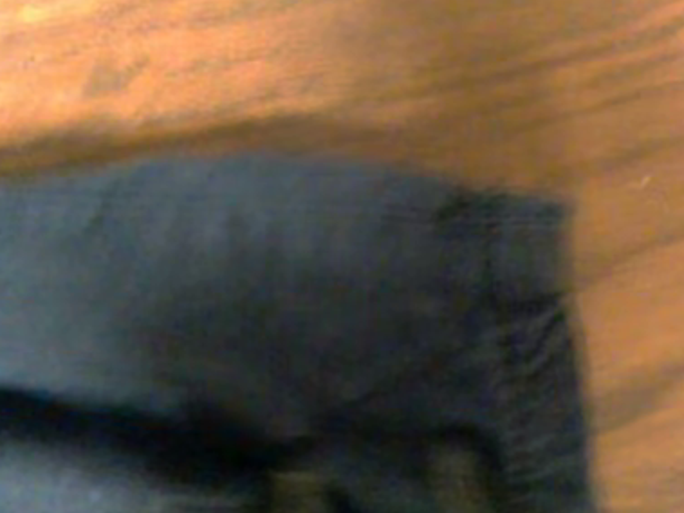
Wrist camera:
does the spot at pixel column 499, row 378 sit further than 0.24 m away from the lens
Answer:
No
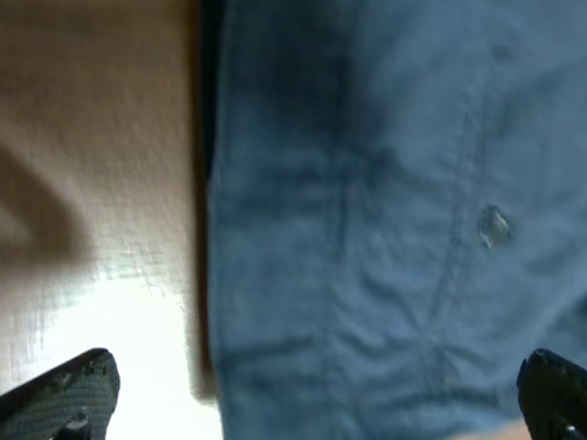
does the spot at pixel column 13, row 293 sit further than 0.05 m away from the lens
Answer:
Yes
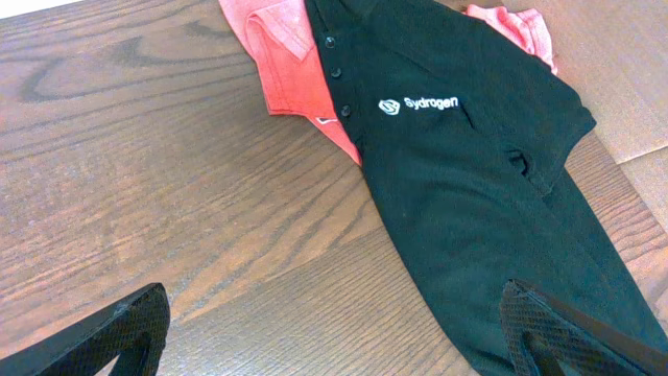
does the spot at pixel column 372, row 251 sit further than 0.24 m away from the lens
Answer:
Yes
